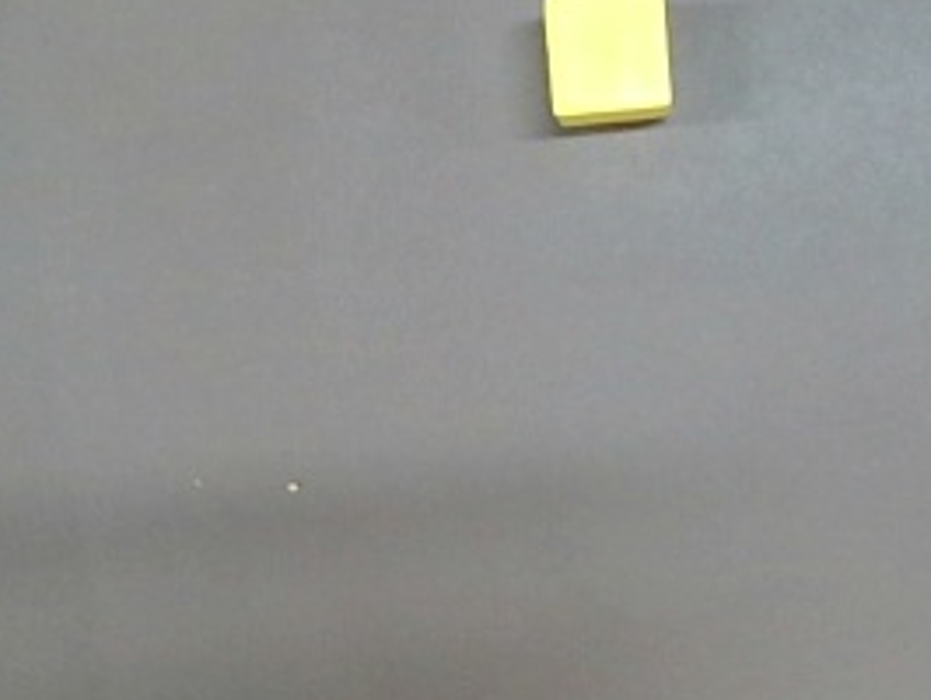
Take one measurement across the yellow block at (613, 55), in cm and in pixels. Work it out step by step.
True span ~ 5.2 cm
Endpoints: (543, 61), (668, 51)
Span in the image = sqrt((668 - 543)**2 + (61 - 51)**2) = 125 px
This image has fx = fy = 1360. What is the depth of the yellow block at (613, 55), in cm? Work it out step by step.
Depth = focal length * true span / span in the image = 1360 * 5.2 / 125 = 56.6 cm
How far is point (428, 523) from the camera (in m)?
0.636
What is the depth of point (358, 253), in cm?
61.8
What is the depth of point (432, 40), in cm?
60.1
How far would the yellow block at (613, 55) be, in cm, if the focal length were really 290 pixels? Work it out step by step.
Depth = focal length * true span / span in the image = 290 * 5.2 / 125 = 12.1 cm
